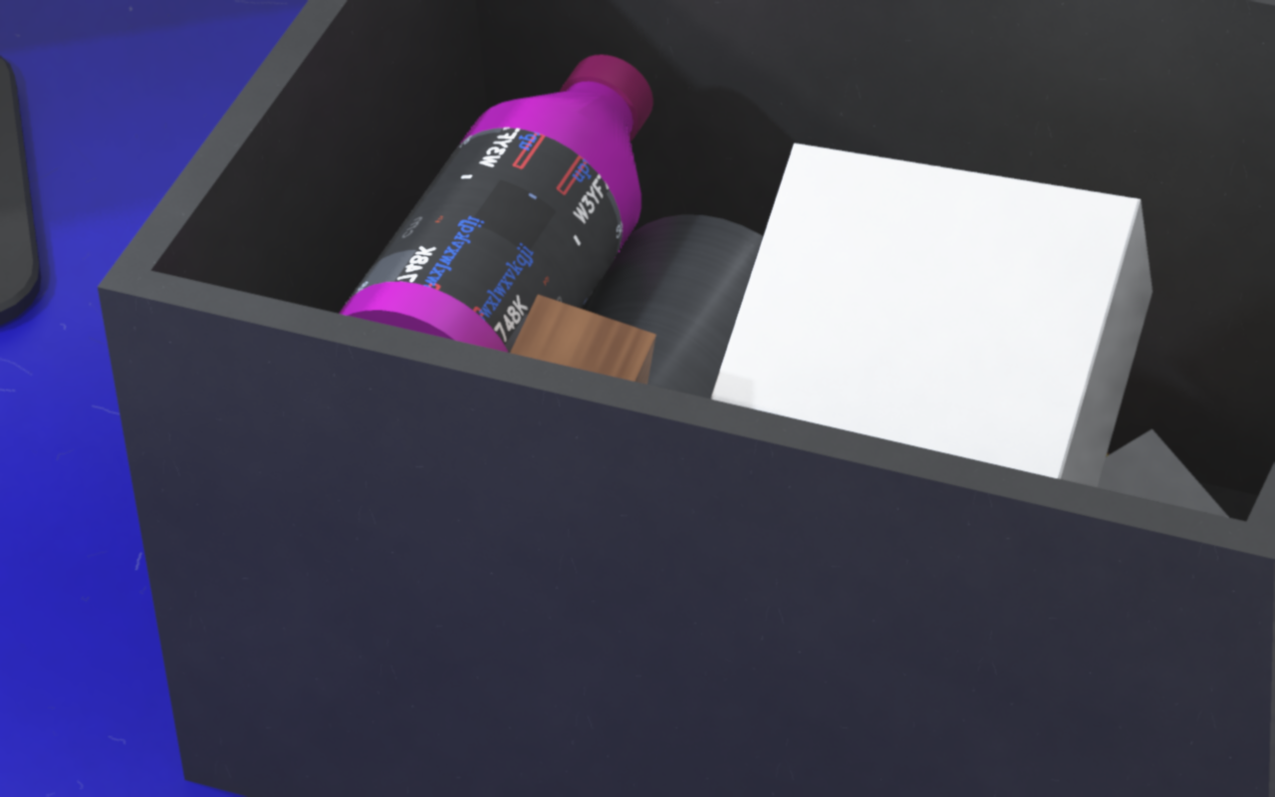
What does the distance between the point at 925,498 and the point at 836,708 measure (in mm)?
103

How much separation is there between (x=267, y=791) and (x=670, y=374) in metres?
0.207

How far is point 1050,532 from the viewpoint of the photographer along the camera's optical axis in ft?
4.904

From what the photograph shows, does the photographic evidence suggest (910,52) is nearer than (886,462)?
No

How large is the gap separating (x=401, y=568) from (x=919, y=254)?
19.3cm

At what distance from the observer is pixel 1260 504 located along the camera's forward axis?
4.865 ft

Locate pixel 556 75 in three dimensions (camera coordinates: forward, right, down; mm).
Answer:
(1804, -29, -114)

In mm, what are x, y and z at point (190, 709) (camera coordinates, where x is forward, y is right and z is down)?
(1710, -149, 104)

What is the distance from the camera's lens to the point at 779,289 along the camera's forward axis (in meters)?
1.635

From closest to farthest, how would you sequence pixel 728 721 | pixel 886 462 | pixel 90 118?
pixel 886 462
pixel 728 721
pixel 90 118

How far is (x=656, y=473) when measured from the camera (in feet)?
5.068

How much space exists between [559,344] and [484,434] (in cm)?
5.2

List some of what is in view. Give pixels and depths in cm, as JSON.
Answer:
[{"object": "bottle", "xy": [517, 213], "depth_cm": 166.1}]

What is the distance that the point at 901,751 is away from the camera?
5.192 feet

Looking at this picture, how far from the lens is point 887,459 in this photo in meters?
1.508

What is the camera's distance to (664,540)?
156.3cm

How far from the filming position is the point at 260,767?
1.715m

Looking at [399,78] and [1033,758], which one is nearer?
[1033,758]
